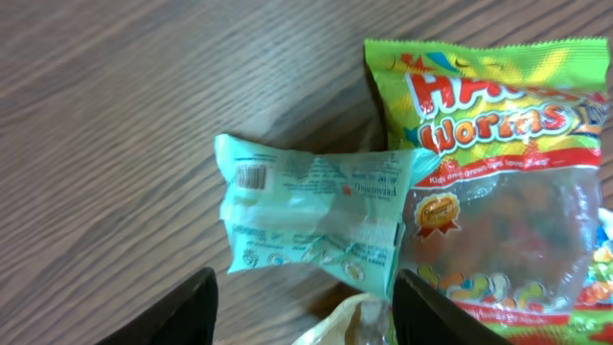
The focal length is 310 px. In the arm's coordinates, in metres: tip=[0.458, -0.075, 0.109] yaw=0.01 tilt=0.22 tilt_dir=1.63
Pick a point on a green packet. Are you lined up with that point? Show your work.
Green packet: at (313, 205)
Spot straight below the gripper: (305, 208)
Gap right in the image ≈ 0.005 m
Gap up in the image ≈ 0.002 m
Image right, in the arm's axes = (cos(yaw), sin(yaw)) = (cos(0.01), sin(0.01)) = (1.000, 0.010)
Image up, in the arm's axes = (-sin(yaw), cos(yaw)) = (-0.010, 1.000)
Move = gap right × image right + gap up × image up = 0.005 × (1.000, 0.010) + 0.002 × (-0.010, 1.000) = (0.005, 0.002) m
New position = tip + move = (0.458, -0.075) + (0.005, 0.002) = (0.463, -0.073) m
Length of the move = √(0.005² + 0.002²) = 0.005 m
Lined up (within 0.02 m)? 0.005 < 0.02, so yes
